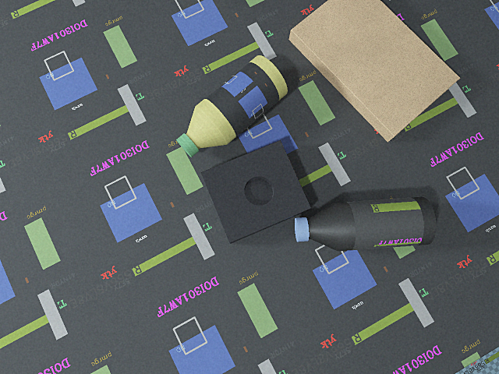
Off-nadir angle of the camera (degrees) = 10°
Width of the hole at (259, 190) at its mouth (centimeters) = 3.8 centimeters
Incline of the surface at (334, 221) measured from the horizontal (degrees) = 31°
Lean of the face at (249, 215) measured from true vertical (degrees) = 90°
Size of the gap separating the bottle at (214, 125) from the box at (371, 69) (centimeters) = 6.9 centimeters
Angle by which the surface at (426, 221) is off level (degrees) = 6°
